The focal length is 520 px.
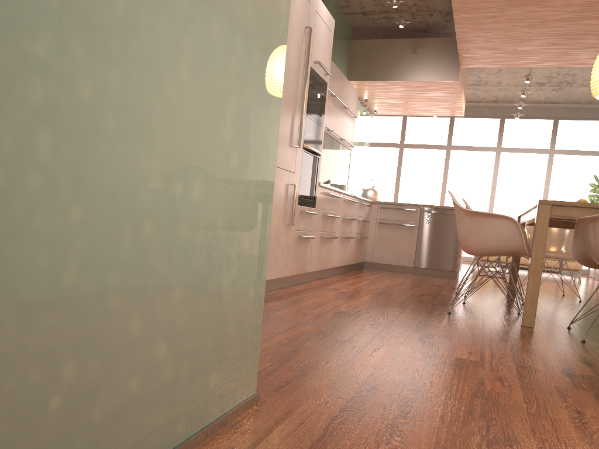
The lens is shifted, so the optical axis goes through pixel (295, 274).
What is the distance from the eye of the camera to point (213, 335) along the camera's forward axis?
1208 millimetres

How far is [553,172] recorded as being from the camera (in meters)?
10.6

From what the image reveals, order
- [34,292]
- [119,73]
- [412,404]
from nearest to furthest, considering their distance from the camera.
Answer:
[34,292]
[119,73]
[412,404]

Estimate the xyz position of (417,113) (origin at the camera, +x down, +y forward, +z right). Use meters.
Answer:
(-2.84, 9.10, 2.15)

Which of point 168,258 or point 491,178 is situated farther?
point 491,178

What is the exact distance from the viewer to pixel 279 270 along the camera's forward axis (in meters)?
3.93

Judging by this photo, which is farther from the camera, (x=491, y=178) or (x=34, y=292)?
(x=491, y=178)

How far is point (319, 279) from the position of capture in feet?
16.2

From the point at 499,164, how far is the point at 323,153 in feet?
18.6

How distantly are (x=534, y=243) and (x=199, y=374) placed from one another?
9.00 ft

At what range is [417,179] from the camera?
453 inches

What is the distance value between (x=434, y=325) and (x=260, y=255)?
190 centimetres

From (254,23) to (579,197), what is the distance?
1098cm

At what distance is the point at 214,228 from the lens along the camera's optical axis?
115 centimetres

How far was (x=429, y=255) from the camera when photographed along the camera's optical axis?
6545 millimetres

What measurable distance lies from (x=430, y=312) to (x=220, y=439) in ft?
8.43

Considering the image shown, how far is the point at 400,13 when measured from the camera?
685 centimetres

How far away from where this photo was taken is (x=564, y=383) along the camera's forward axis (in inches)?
79.5

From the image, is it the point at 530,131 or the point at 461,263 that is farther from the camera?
the point at 530,131

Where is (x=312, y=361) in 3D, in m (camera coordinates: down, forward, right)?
(0.34, 2.00, 0.06)

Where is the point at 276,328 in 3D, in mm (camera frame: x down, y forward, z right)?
(266, 2535, -95)

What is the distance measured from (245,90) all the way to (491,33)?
5.50 metres

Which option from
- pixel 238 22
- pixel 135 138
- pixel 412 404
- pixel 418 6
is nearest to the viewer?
pixel 135 138
